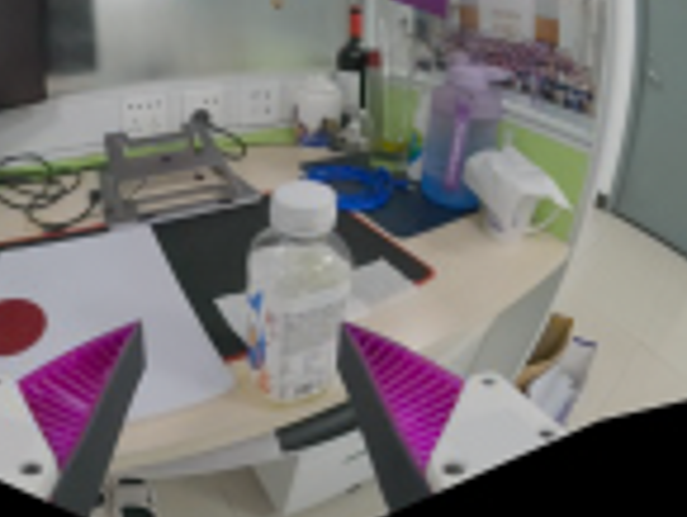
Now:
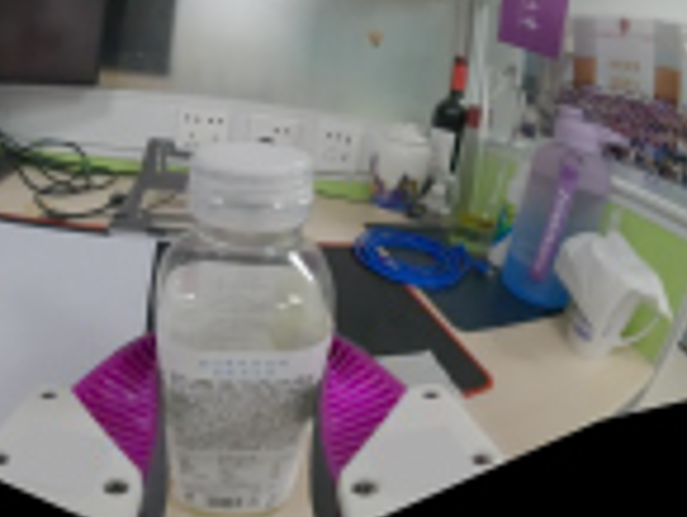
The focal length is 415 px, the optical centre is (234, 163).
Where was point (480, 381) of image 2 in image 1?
[425, 273]
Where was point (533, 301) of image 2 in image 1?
[450, 205]
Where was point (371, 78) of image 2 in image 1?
[279, 37]
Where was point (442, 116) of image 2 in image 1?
[346, 59]
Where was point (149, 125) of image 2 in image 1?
[97, 121]
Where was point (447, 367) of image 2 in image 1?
[399, 267]
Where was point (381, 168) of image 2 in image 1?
[302, 115]
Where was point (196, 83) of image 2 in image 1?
[127, 71]
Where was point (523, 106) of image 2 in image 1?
[418, 47]
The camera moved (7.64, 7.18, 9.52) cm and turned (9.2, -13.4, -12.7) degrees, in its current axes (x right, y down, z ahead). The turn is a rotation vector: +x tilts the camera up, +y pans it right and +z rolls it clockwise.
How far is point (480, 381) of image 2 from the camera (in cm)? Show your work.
Same point in image 1: (425, 273)
Lens distortion: too large to triangulate
Depth by eye ≈ 25.1 cm
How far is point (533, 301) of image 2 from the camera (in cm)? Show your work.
Same point in image 1: (450, 205)
Lens distortion: too large to triangulate
Depth by eye ≈ 35.9 cm
